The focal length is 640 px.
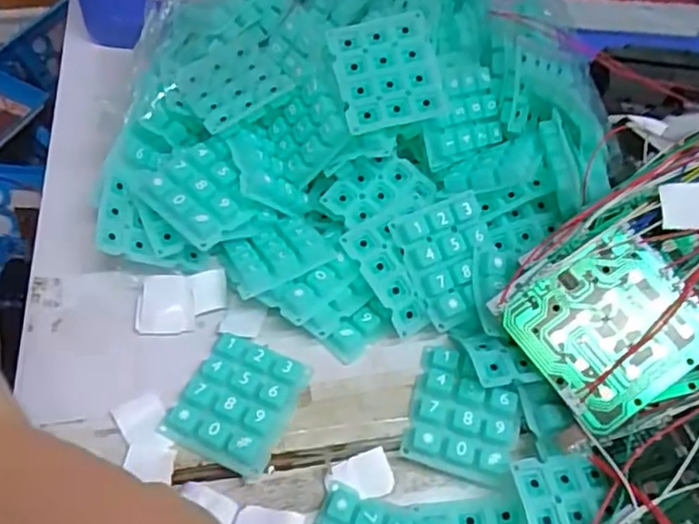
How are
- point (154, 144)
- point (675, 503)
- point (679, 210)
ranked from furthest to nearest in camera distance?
point (154, 144), point (679, 210), point (675, 503)

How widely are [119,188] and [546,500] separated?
0.25m

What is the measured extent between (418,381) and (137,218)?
0.16 metres

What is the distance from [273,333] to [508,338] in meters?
0.11

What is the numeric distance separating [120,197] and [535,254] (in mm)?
208

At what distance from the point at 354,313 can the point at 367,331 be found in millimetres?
12

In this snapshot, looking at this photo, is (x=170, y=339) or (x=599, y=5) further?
(x=599, y=5)

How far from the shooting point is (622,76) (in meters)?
0.41

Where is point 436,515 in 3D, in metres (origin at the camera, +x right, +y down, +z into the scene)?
(0.037, 0.108, 0.272)

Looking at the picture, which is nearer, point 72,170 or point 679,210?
point 679,210

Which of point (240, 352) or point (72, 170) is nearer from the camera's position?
point (240, 352)

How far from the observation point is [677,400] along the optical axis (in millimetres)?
272

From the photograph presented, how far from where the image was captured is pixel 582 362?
28.0 centimetres

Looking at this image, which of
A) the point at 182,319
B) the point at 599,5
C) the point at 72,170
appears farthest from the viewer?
the point at 599,5

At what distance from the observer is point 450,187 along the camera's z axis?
0.34m

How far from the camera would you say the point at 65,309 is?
0.32m

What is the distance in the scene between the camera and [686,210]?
0.936ft

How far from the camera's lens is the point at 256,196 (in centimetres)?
32.5

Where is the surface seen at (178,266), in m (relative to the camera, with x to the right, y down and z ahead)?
(-0.088, 0.002, 0.328)

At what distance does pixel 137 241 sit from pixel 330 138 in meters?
0.11

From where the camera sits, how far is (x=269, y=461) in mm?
282

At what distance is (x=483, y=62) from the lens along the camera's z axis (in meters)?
0.37

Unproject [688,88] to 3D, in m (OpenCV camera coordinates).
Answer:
(0.219, -0.112, 0.415)
